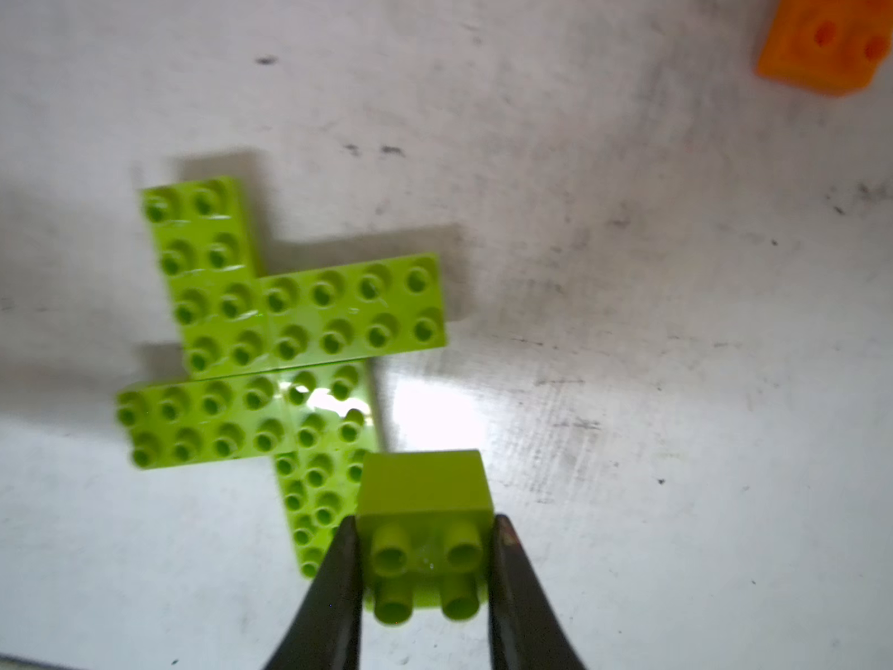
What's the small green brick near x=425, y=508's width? 3.0 centimeters
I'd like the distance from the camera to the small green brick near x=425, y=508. 8.5 centimeters
